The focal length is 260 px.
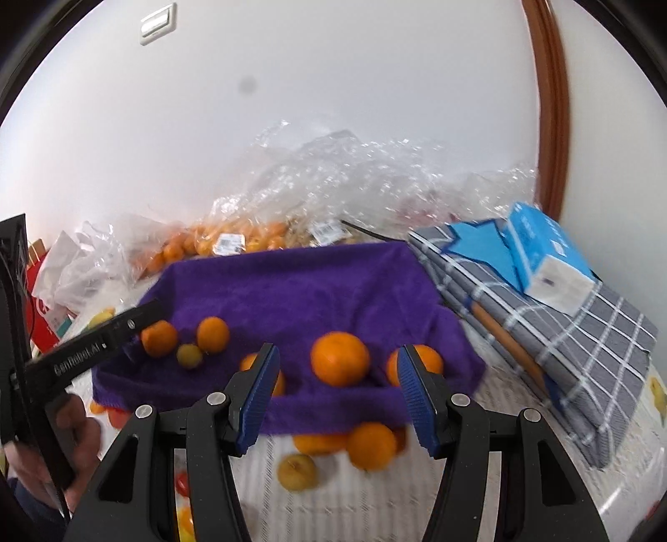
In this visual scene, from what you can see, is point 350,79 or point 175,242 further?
point 175,242

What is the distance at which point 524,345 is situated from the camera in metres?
0.164

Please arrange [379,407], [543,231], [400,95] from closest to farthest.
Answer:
[379,407] → [543,231] → [400,95]

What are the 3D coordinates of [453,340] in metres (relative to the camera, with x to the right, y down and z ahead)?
(0.089, 0.044, 0.181)

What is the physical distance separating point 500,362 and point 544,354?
5.1cm

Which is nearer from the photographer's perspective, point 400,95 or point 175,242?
point 400,95

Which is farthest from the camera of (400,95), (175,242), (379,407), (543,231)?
(175,242)

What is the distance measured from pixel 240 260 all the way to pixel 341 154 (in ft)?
0.787

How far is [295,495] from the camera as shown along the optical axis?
123mm

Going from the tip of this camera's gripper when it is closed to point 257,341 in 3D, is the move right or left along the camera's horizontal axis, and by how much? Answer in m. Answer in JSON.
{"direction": "left", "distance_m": 0.078}

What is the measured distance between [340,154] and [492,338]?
0.354 m

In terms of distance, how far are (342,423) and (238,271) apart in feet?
0.776

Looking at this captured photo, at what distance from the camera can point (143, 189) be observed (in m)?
0.403

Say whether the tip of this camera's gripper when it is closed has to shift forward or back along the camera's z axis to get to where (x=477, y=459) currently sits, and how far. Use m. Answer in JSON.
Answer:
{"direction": "back", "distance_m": 0.080}

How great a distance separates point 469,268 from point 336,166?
276 mm

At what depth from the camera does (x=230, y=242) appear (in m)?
0.376

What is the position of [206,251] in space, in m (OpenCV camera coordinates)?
(-0.222, -0.054, 0.389)

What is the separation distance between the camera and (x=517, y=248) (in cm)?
26.6

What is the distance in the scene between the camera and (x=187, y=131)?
1.170ft

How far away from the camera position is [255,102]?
1.133 ft

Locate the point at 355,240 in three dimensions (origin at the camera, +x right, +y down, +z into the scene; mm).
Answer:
(23, -59, 347)

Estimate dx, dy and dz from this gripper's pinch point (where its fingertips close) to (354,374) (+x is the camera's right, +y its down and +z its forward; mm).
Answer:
(10, 28, 45)

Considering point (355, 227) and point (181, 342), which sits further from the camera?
point (355, 227)

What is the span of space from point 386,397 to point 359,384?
39mm

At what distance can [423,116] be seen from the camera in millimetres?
369

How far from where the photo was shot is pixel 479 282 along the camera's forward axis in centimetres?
21.2

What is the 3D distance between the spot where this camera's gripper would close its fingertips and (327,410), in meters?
0.049
